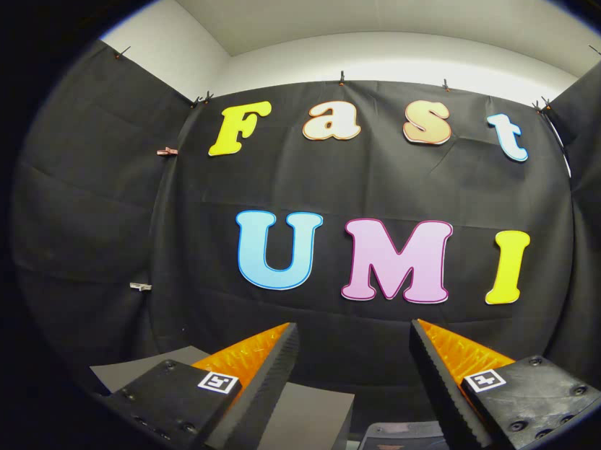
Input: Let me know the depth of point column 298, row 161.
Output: 81.1 centimetres.
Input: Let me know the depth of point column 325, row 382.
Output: 65.1 centimetres.
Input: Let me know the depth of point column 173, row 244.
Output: 99.7 centimetres.
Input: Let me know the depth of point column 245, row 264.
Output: 81.9 centimetres.
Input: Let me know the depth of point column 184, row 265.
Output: 94.0 centimetres.
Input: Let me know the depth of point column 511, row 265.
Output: 49.1 centimetres.
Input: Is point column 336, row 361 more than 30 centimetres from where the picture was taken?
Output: Yes.
